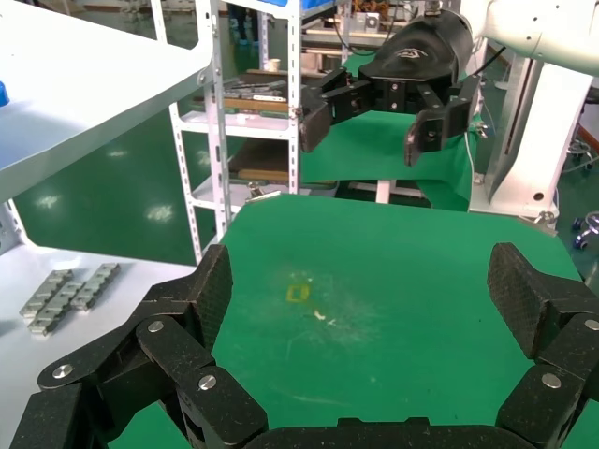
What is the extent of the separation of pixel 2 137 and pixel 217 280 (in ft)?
1.05

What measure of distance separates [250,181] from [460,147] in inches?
30.76

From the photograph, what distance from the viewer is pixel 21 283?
2.296 feet

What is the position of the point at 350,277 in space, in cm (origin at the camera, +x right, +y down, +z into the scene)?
(7.4, 7.6, 58.2)

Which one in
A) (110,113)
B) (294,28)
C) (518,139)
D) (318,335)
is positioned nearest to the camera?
(110,113)

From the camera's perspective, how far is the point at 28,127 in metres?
0.38

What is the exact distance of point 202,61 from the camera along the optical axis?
539 millimetres

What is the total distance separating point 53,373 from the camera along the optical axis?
0.10m

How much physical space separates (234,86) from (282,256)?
1.06 meters

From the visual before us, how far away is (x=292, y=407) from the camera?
0.41m

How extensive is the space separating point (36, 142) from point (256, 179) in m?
1.23

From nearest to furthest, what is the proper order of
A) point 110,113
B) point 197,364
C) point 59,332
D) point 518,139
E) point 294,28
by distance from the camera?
point 197,364 < point 110,113 < point 59,332 < point 294,28 < point 518,139

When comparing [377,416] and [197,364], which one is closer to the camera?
[197,364]

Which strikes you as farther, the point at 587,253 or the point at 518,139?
the point at 587,253

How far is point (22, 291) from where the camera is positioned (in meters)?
0.69

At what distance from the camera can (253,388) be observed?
43.4cm

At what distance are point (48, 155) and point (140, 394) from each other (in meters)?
0.27

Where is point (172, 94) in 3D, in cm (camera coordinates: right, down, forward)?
(-14.2, -14.7, 47.4)

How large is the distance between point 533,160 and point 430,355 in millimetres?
1387

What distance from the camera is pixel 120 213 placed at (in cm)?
210.5

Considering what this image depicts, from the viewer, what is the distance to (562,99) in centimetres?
141.5

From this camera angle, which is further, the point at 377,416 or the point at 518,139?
the point at 518,139

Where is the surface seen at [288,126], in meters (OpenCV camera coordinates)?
(-0.032, -0.320, 1.343)
